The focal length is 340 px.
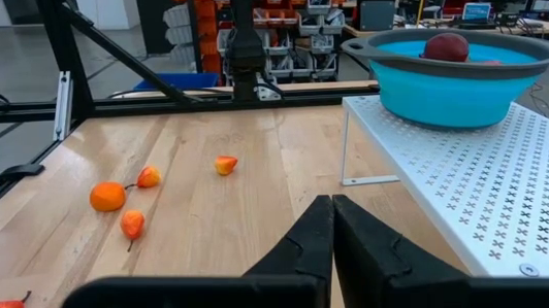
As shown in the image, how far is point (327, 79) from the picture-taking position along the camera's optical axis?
2511 mm

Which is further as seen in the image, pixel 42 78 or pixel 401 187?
pixel 42 78

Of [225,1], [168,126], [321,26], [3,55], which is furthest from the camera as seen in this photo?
[3,55]

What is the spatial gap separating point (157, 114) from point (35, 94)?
9.773 feet

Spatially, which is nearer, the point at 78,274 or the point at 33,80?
the point at 78,274

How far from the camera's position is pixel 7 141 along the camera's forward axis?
271.8 centimetres

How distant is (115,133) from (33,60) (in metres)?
4.324

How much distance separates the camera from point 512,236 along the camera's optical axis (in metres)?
0.208

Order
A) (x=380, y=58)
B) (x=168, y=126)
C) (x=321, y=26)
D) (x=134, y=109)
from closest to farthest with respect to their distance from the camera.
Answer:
(x=380, y=58)
(x=168, y=126)
(x=134, y=109)
(x=321, y=26)

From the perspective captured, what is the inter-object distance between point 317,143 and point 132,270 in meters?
0.381

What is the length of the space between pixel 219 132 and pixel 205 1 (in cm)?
222.4

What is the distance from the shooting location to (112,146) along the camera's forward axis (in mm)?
653

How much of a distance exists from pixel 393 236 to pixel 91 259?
1.364 ft

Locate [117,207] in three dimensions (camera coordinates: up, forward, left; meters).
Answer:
(-0.074, 0.476, 0.216)

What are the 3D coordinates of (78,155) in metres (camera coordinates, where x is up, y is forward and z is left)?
(-0.002, 0.628, 0.353)

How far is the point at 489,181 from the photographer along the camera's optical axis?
26.2 cm

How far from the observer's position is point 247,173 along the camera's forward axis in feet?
1.800

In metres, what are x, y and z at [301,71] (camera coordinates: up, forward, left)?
(0.601, 2.431, -0.202)

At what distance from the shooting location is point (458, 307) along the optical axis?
3.4 cm

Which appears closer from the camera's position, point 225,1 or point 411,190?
point 411,190

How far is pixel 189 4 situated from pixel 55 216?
249.3 cm

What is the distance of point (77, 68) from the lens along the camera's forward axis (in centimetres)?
73.5

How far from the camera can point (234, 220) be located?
448mm
